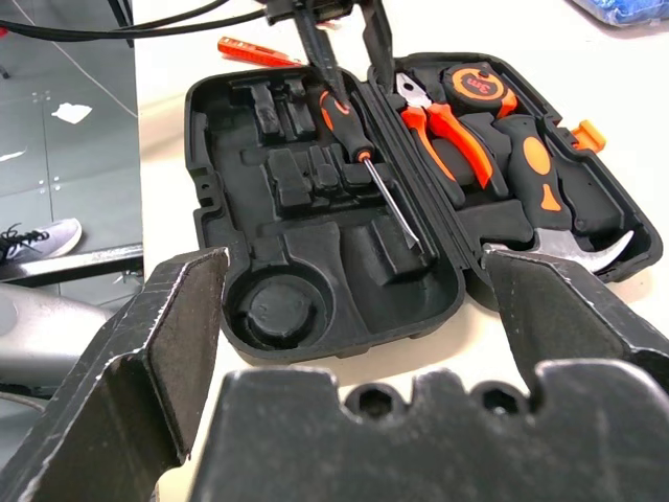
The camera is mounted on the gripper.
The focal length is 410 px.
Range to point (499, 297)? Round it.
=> ~10 cm
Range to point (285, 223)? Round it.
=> ~28 cm
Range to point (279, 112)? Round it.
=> ~33 cm
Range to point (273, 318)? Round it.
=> ~23 cm
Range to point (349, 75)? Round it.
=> ~34 cm
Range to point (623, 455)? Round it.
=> ~4 cm
